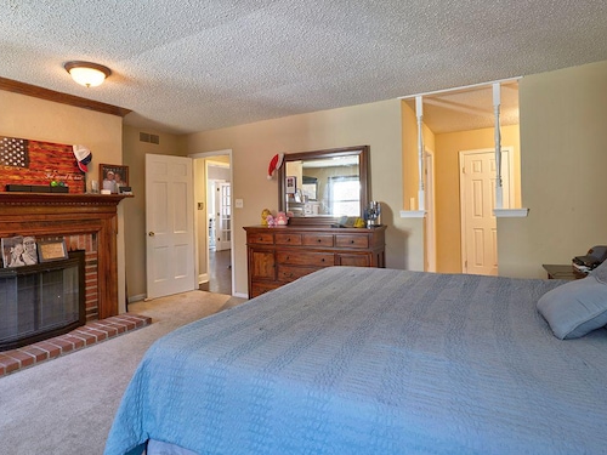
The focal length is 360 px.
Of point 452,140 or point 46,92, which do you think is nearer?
point 46,92

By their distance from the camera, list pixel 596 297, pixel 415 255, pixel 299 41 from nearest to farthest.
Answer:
pixel 596 297
pixel 299 41
pixel 415 255

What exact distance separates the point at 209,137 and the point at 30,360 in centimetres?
352

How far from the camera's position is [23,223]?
3.01m

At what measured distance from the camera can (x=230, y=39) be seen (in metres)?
2.43

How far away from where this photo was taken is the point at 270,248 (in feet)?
13.7

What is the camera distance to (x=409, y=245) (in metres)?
4.04

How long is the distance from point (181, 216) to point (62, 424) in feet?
11.2

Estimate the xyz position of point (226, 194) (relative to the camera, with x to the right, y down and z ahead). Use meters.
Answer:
(-2.21, -0.93, 10.03)

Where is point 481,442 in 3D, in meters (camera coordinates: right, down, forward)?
(0.38, 0.46, 0.80)

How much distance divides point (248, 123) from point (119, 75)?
2.01 meters

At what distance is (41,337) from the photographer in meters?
3.01

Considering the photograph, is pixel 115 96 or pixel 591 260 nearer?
pixel 591 260

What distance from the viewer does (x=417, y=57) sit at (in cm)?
290

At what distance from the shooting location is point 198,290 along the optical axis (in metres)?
5.24

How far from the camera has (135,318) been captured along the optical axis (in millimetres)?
3652

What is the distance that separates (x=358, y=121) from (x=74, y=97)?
3.02m

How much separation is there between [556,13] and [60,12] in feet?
9.80

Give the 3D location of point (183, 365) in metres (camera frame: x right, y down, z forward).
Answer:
(-0.40, 0.46, 1.15)

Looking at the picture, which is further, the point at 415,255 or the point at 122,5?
the point at 415,255

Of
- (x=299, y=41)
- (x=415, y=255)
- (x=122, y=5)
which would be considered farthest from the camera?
(x=415, y=255)

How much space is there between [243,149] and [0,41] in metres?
2.88

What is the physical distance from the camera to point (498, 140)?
12.1 feet
